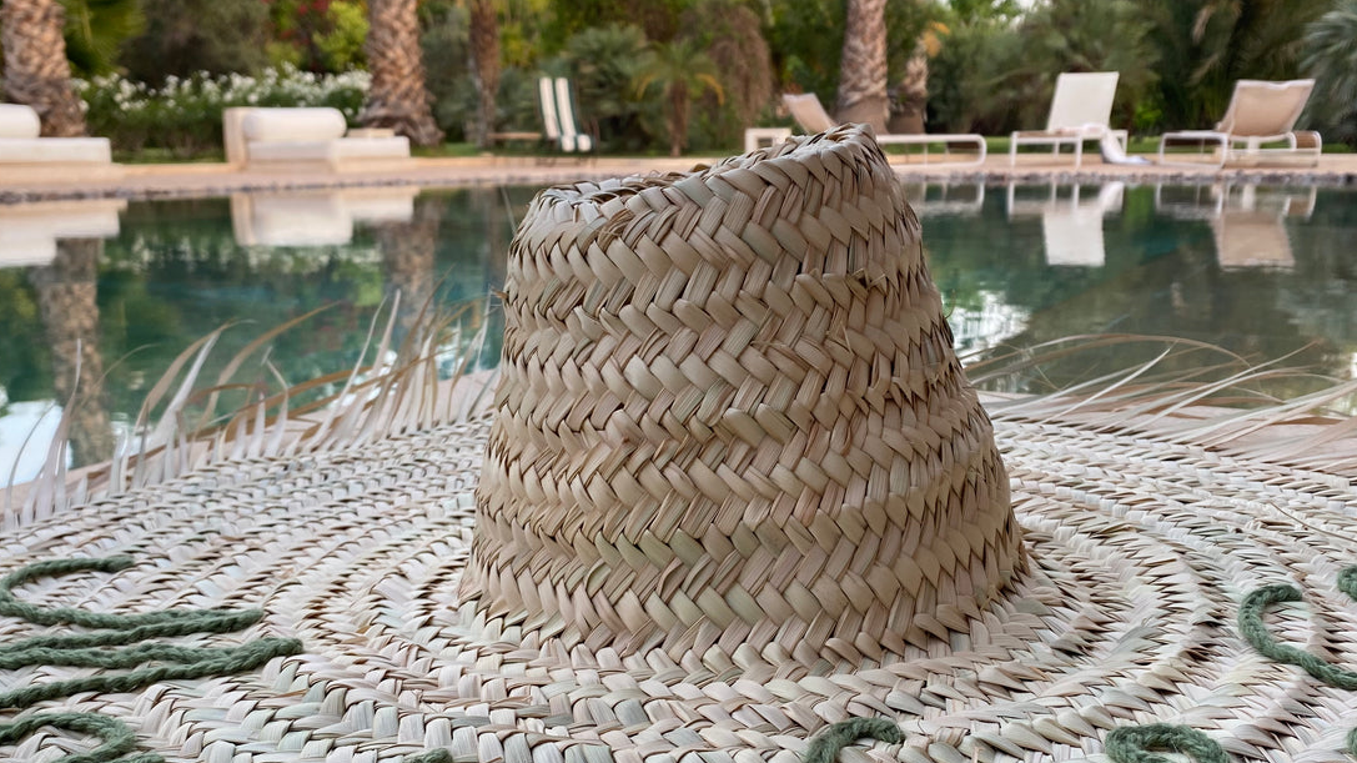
distance from camera to the hat crown:
52.7 centimeters
the hat crown @ x=738, y=422 / the point at x=723, y=304 distance:
3.7 centimeters
camera-to-point at x=739, y=694 distance:
52.3 centimeters
distance camera to the point at x=843, y=305:
53.0 centimeters
range to the point at x=805, y=401:
52.8 centimeters
the point at x=723, y=304 distance from lens:
52.7 centimeters
